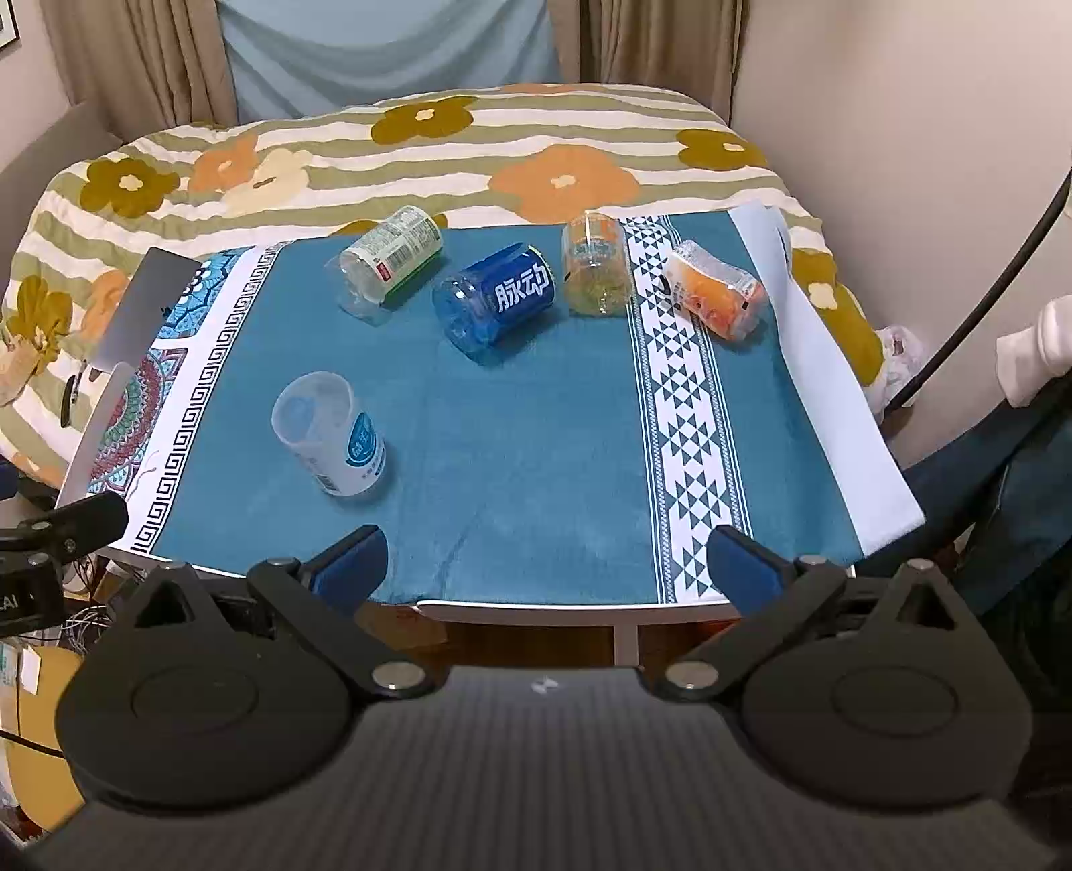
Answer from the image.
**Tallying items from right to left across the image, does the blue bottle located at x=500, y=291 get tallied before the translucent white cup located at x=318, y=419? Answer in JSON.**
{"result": "yes"}

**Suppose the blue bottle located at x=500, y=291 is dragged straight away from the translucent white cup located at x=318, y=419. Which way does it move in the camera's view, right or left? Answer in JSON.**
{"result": "right"}

